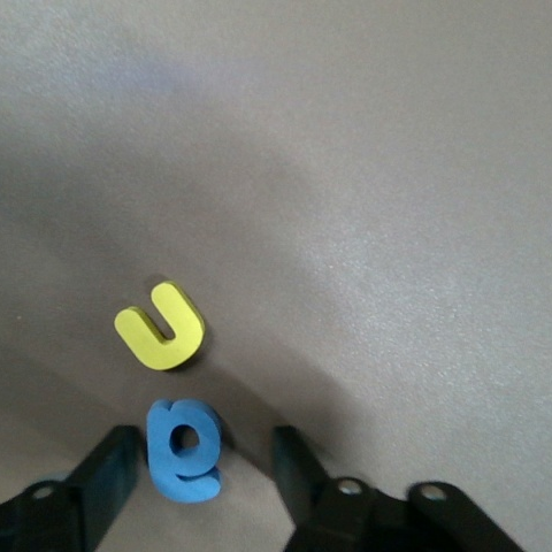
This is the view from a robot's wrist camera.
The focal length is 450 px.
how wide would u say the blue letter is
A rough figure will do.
The true width of the blue letter is 2 cm.
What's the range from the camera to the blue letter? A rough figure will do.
Measured from the camera, the blue letter is 14 cm away.
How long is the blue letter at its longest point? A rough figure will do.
Taking its longest dimension, the blue letter measures about 3 cm.
